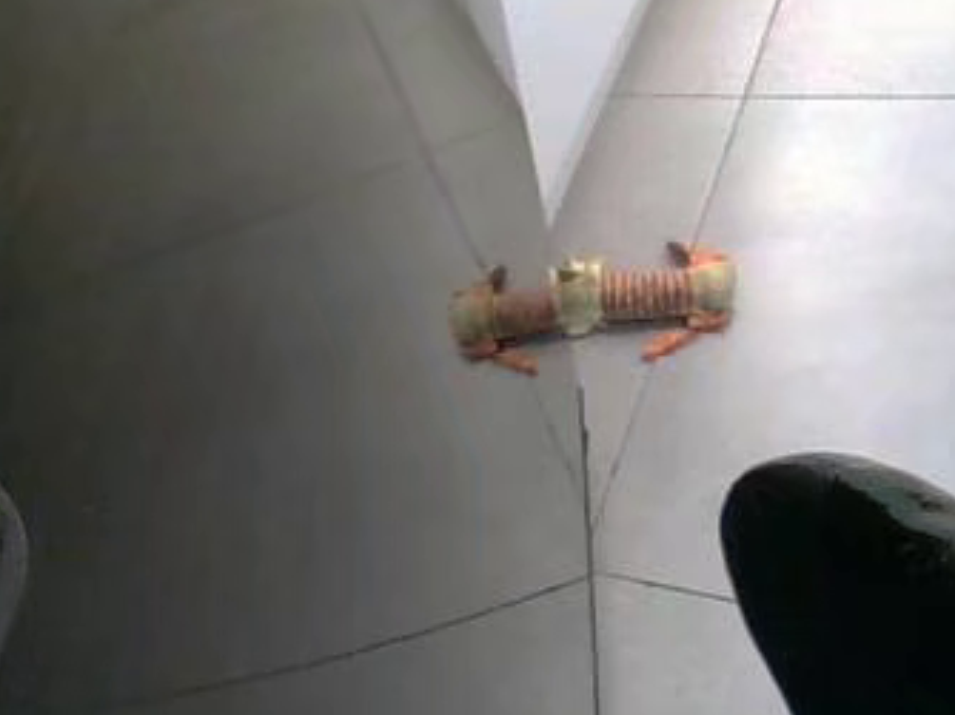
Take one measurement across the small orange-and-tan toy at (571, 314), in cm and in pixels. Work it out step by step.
Physical span ≈ 25.6 cm
Endpoints: (455, 332), (734, 291)
Apparent span = sqrt((734 - 455)^2 + (332 - 291)^2) = 282 px
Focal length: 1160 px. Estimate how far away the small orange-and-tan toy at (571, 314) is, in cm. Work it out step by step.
Depth = focal length * physical span / apparent span = 1160 * 25.6 / 282 = 105.3 cm
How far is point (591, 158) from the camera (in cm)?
122.4
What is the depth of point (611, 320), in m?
1.07
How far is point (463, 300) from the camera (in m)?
1.13
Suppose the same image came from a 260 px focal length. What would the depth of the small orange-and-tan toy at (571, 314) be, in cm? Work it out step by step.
Depth = focal length * physical span / apparent span = 260 * 25.6 / 282 = 23.6 cm
